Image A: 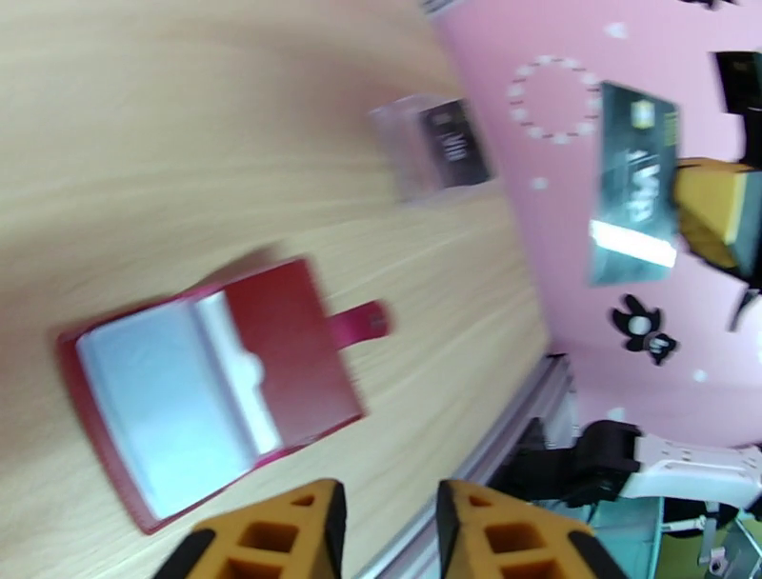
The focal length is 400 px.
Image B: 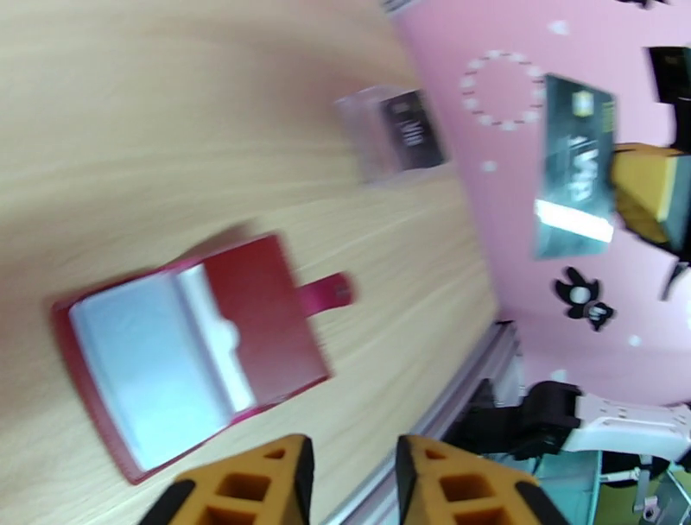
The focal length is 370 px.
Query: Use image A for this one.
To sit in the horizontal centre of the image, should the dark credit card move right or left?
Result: Left
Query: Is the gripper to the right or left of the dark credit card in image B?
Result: Left
